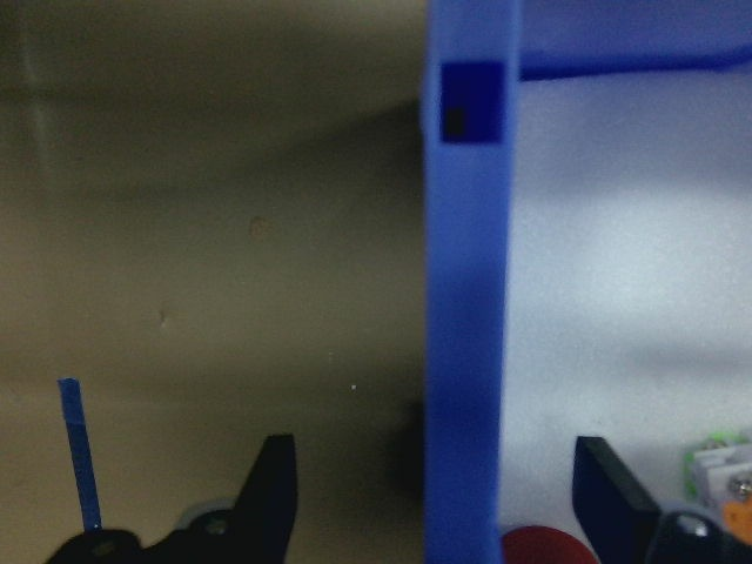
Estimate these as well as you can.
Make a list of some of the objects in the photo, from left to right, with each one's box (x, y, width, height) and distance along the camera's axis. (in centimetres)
1. blue tape strip: [58, 378, 43, 153], 24.1 cm
2. blue tape strip: [422, 0, 99, 564], 7.4 cm

